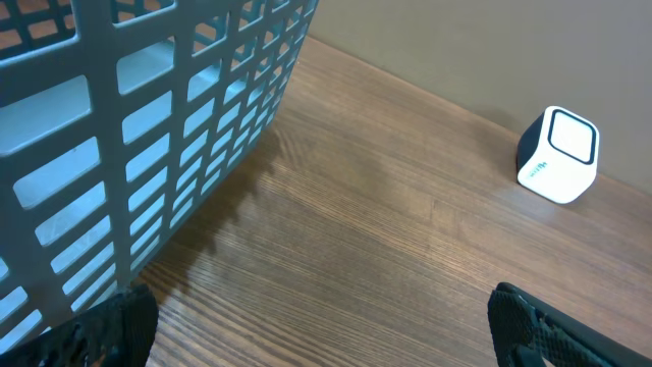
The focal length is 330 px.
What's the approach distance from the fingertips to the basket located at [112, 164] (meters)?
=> Counting only the direction the gripper points, the basket located at [112, 164] is ahead of the jaw tips by 0.039 meters.
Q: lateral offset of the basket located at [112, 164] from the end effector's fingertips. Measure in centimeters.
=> The lateral move that lines the hand up with the basket located at [112, 164] is 7.7 centimeters left.
